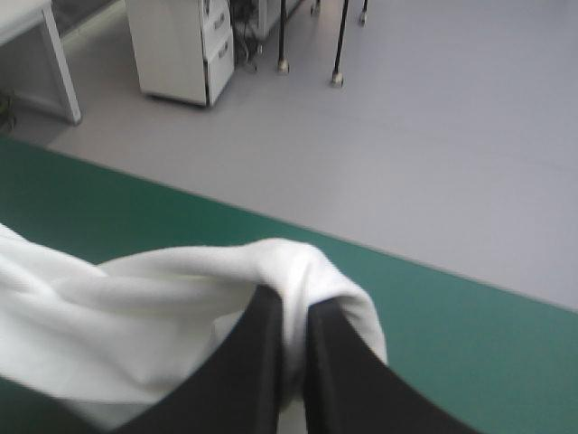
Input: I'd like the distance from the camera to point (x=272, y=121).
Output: roughly 2.36 m
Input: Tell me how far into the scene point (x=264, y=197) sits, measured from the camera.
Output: roughly 1.94 m
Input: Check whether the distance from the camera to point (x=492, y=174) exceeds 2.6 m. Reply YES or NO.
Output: NO
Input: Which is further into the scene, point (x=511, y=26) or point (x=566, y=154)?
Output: point (x=511, y=26)
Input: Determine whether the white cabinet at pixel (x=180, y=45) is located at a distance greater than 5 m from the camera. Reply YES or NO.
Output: NO
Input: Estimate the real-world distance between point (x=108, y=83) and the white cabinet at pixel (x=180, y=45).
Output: roughly 0.61 m
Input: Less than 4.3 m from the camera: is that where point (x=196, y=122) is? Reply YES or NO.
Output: YES
